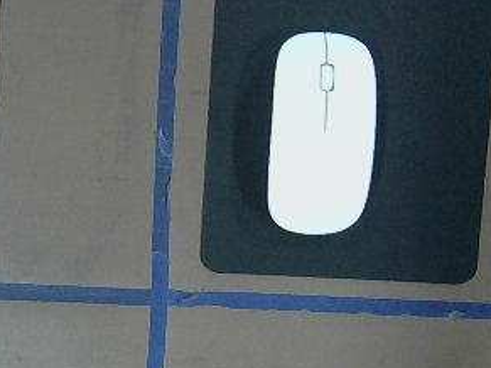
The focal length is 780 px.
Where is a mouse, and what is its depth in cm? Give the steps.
Pixel: (323, 129)
Edges: (315, 235), (329, 33)
Span in pixels = sqrt((329 - 315)^2 + (235 - 33)^2) = 202 px
Physical span: about 11.2 cm
Depth = focal length * physical span / span in pixels = 780 * 11.2 / 202 = 43.2 cm
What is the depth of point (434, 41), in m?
0.452
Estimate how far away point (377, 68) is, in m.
0.453
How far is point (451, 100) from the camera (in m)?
0.456
